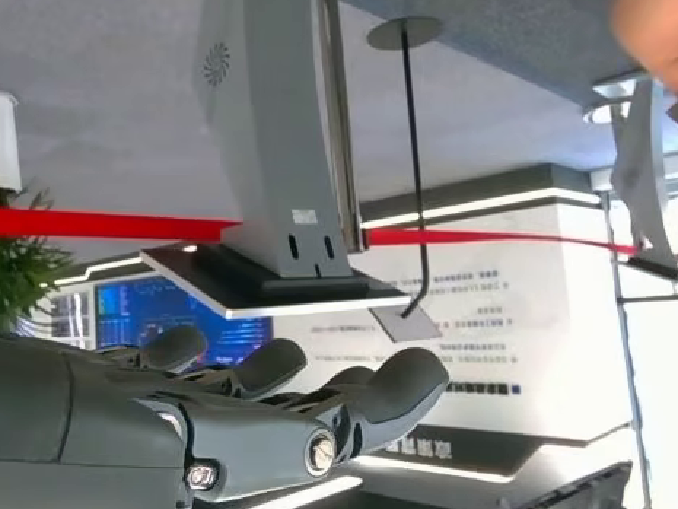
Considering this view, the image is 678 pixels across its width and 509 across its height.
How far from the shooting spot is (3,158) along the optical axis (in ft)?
8.389

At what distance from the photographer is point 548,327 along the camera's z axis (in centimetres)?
437.3

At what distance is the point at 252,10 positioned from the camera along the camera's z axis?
1.206m

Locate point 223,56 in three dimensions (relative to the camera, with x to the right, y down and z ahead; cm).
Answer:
(-23.8, -40.9, 125.9)

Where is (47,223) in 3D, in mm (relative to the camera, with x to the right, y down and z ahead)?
(-540, -56, 1100)

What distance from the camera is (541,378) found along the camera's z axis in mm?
4381

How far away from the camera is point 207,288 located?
1086 mm

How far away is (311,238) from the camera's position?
1242mm

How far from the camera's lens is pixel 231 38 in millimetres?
1236

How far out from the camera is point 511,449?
4434mm

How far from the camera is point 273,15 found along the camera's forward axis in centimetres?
124.0
